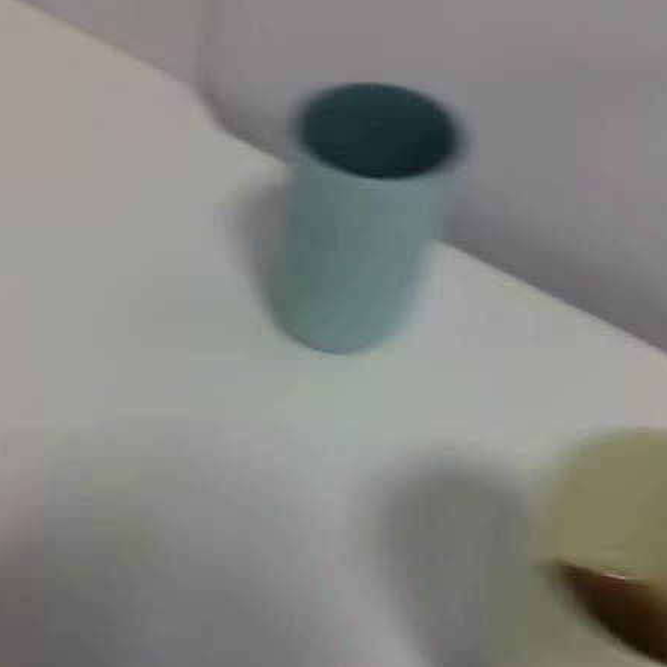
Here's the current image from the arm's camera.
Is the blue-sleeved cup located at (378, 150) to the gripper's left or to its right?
right
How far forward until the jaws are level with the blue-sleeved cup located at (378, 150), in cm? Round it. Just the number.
30
